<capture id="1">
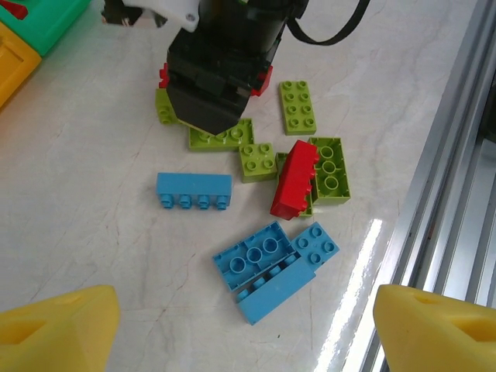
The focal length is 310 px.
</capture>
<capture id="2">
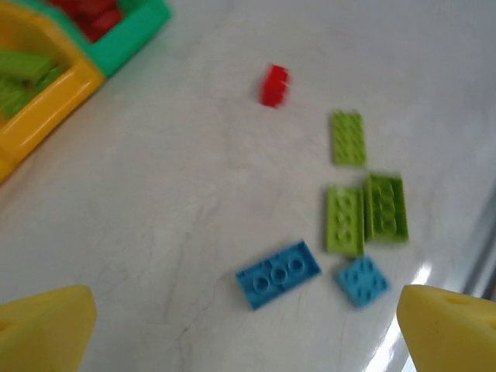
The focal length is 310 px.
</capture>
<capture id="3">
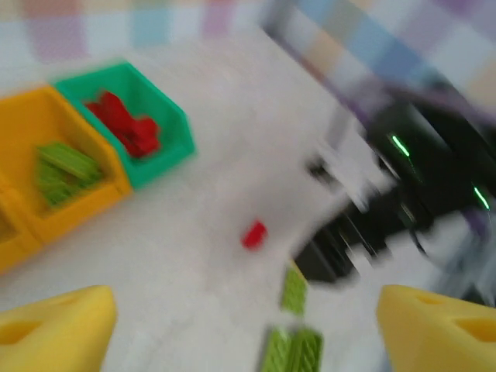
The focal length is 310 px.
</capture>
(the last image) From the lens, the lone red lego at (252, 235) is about 43.0 cm away.
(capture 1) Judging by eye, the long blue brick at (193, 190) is 25.6 cm from the camera.
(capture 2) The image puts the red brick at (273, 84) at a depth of 31.3 cm.
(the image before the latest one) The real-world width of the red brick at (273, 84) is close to 2.7 cm.
